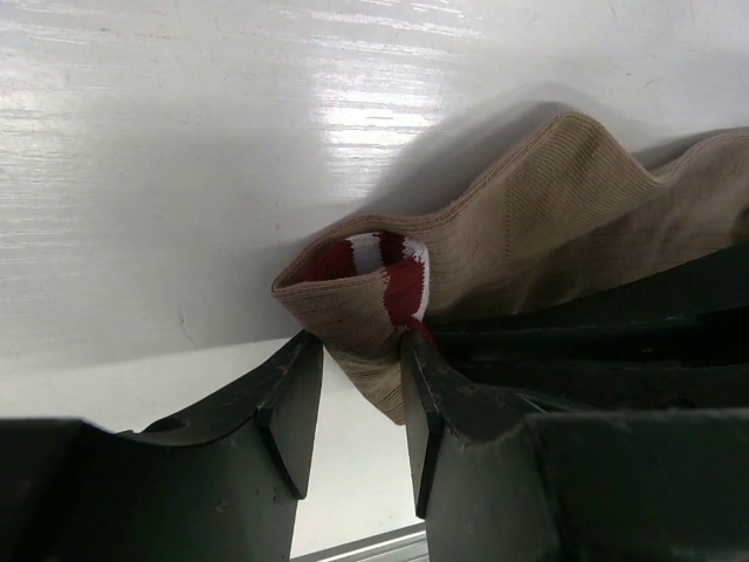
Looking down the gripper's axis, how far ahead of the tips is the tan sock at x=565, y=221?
0.027 metres
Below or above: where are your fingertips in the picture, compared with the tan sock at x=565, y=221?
below
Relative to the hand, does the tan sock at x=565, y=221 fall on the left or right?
right
